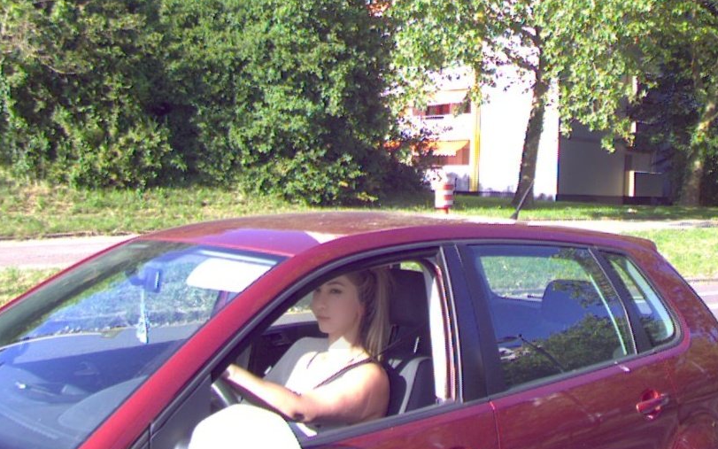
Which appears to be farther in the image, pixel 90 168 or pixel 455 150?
pixel 455 150

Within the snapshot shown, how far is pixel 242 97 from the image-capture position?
72.9ft

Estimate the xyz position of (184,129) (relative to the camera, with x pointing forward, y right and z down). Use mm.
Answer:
(22824, -4530, -2375)

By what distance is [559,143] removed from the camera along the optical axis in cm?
4469

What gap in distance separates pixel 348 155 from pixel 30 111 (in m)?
7.63

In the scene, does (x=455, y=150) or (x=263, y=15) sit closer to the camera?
(x=263, y=15)

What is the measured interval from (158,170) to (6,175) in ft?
11.5

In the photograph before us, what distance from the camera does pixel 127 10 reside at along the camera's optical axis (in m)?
23.6

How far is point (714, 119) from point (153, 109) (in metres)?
27.4

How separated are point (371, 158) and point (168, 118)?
5.68m

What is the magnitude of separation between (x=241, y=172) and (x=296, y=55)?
3.22m

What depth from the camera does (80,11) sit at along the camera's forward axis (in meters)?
19.7

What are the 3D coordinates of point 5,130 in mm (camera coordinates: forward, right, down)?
(19268, -7726, -1983)

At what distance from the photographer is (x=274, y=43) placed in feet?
74.4

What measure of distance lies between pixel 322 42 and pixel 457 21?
344 centimetres

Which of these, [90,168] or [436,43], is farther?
[436,43]

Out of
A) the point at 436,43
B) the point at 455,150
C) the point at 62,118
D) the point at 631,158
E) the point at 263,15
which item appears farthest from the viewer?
the point at 631,158

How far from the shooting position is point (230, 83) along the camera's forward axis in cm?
2240

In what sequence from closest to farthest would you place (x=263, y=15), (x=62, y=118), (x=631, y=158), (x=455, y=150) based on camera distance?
1. (x=62, y=118)
2. (x=263, y=15)
3. (x=455, y=150)
4. (x=631, y=158)

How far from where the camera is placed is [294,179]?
22.2 m

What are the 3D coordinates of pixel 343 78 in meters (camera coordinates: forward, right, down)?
(22.60, -0.40, -3.63)

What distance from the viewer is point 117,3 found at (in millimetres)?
22922

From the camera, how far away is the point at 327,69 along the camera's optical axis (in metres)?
22.6
